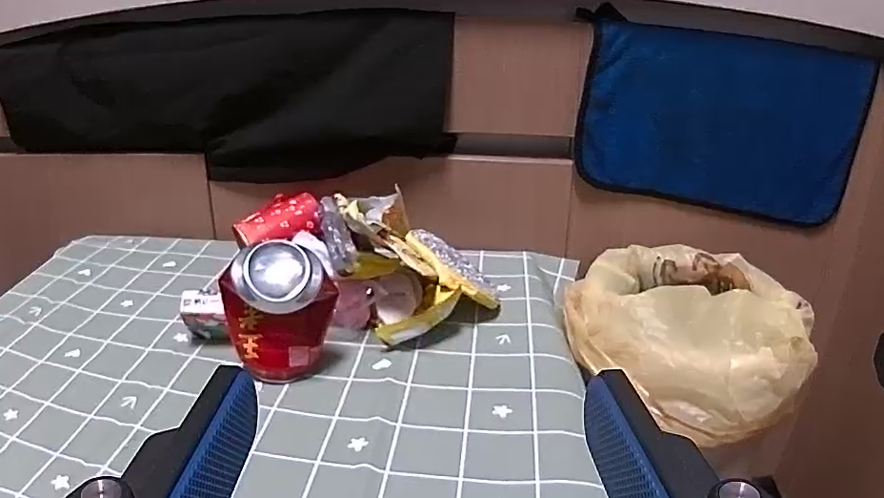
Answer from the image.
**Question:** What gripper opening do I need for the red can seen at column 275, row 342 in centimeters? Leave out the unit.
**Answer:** 9

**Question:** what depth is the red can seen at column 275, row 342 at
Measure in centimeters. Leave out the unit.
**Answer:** 43

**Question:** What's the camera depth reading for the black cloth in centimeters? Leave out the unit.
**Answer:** 64

